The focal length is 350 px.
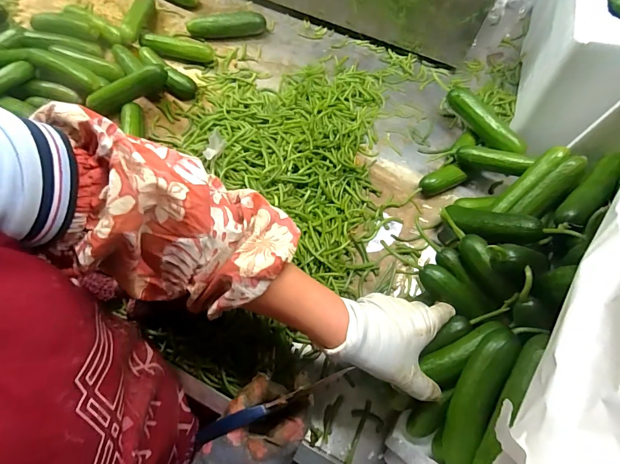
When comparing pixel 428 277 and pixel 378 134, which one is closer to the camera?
pixel 428 277

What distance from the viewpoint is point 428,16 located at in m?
0.624

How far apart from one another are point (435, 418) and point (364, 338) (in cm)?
13.1

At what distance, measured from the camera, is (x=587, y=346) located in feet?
0.514

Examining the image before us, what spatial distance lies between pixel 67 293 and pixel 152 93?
0.416 meters

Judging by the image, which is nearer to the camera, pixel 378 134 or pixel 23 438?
pixel 23 438

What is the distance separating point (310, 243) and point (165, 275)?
0.679 ft

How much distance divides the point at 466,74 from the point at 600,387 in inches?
23.12

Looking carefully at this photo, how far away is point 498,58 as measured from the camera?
61.5 cm

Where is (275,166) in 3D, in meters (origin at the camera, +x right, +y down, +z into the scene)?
(-0.046, -0.089, 0.471)

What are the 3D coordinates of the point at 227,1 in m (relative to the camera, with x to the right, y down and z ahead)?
(-0.153, -0.425, 0.646)

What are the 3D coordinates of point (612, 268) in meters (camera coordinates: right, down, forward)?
(0.150, 0.018, 0.174)

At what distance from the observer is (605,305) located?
164 mm

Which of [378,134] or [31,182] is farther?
[378,134]

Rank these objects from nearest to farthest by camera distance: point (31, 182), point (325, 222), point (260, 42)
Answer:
point (31, 182), point (325, 222), point (260, 42)

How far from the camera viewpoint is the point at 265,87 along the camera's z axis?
1.870ft

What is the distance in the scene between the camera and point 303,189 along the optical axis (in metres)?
0.474

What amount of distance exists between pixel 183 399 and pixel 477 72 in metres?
0.664

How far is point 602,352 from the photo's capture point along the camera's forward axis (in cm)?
15.1

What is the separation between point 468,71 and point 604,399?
0.596m

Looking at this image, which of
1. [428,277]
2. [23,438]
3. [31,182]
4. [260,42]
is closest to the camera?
[23,438]

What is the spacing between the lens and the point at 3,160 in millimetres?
188

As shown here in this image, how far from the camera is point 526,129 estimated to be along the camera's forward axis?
491mm
